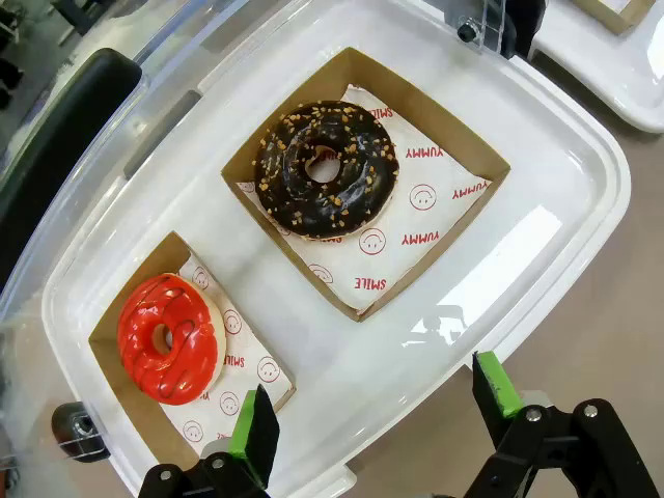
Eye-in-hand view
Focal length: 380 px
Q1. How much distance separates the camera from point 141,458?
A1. 9.5 inches

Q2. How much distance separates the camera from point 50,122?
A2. 2.6 inches

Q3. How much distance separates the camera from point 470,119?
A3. 9.4 inches

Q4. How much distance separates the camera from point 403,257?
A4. 9.4 inches

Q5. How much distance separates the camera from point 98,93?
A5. 2.6 inches

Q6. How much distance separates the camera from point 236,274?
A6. 10.4 inches

